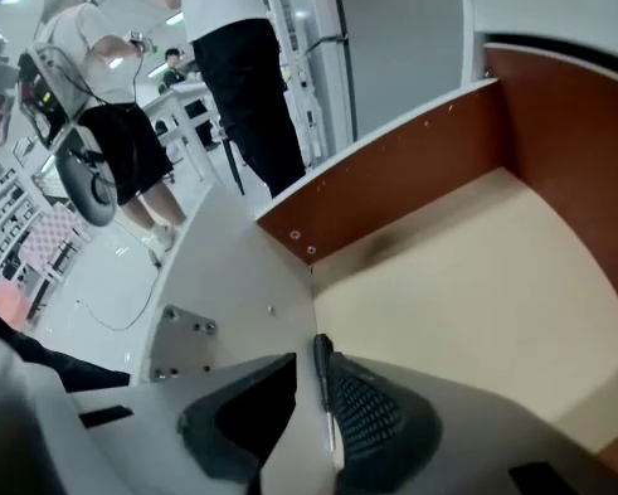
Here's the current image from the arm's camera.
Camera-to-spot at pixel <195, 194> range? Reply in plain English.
Around 1.540 m.
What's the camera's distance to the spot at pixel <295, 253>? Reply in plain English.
It's roughly 0.228 m from the lens.
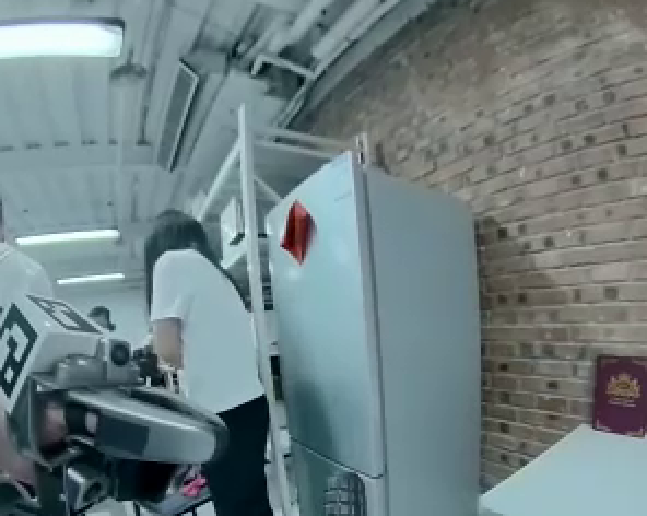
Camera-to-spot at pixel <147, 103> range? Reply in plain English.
Around 2.428 m.
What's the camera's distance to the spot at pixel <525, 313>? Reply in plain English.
It's roughly 0.990 m from the lens.
